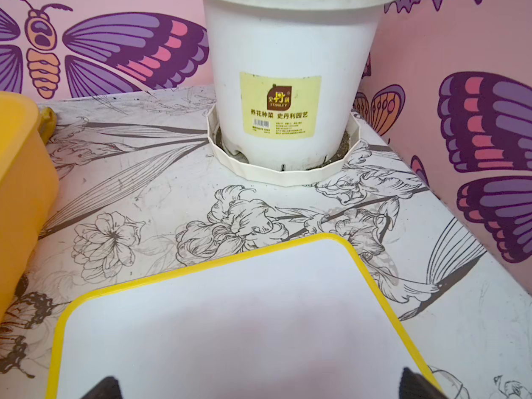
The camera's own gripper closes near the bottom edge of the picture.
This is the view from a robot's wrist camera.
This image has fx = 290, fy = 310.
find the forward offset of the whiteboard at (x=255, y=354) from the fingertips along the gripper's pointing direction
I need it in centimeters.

Approximately 6.4 cm

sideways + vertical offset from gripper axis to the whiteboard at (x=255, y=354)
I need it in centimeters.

0.4 cm left and 5.6 cm down

